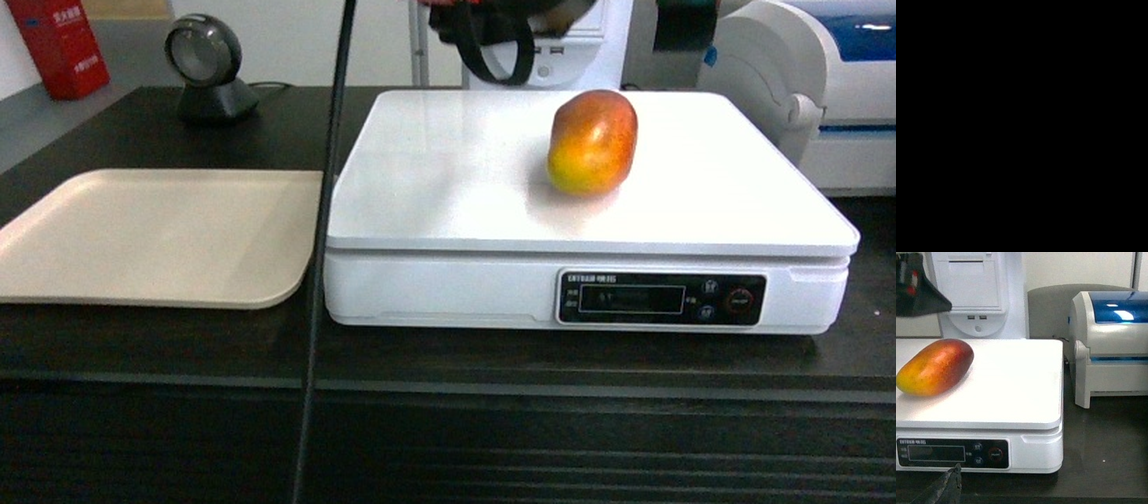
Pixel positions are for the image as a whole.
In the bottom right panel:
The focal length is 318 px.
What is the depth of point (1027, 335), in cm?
70.5
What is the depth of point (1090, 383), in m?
0.523
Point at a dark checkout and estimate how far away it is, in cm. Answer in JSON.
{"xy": [1138, 446], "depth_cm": 46.6}
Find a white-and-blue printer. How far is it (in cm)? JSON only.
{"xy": [1126, 343], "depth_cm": 48.8}
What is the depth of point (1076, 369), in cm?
52.9
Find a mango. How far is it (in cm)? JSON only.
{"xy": [935, 366], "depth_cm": 38.5}
